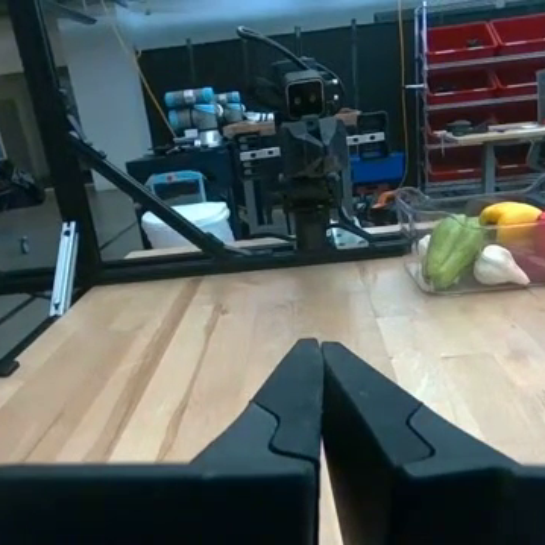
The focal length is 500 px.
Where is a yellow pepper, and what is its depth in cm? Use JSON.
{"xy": [512, 214], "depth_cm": 64.2}
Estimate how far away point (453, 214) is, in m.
0.61
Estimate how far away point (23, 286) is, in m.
0.81
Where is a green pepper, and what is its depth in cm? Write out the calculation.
Position in the image: (454, 248)
Edges: (445, 288), (463, 216)
Size in pixels = sqrt((463 - 445)^2 + (288 - 216)^2) = 74 px
True size ≈ 9.1 cm
Depth = focal length * true size / size in pixels = 500 * 9.1 / 74 = 61.5 cm
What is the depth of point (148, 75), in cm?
409.4
